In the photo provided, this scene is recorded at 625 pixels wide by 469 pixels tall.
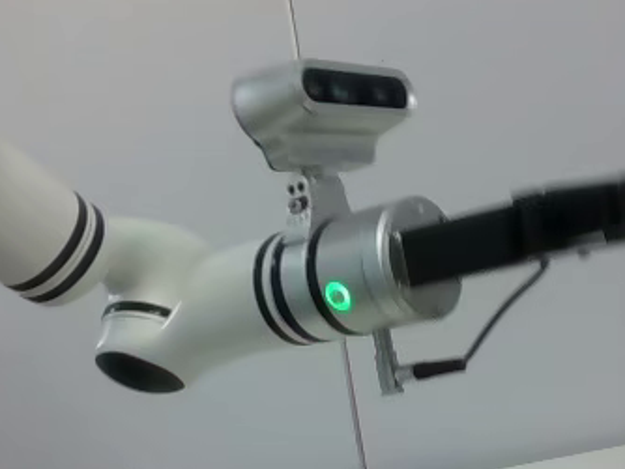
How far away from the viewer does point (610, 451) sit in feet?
2.838

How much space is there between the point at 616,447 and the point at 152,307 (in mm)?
450

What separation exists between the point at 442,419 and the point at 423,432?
0.058 ft

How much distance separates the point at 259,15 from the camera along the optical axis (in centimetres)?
84.2

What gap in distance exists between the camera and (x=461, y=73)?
2.809 feet

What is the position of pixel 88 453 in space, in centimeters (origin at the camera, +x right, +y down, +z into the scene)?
(-16.9, 16.5, 85.5)

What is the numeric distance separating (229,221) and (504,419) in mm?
263

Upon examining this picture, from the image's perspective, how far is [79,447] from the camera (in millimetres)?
854

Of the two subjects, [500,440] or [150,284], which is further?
[500,440]

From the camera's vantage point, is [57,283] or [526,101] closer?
[57,283]

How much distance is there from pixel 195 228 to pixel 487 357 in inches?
9.64

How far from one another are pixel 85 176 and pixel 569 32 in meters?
0.376

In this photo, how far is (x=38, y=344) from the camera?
2.784 feet

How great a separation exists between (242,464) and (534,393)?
0.234 metres

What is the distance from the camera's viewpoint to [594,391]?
2.881 feet

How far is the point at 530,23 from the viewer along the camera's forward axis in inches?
33.78

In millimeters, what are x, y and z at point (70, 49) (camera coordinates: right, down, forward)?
(-173, -132, 835)

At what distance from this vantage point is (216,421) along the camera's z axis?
0.857m

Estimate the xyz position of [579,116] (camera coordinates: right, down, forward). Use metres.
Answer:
(0.203, -0.090, 0.865)

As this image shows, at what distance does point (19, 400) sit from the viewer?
850 millimetres

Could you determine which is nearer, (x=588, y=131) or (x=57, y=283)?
(x=57, y=283)
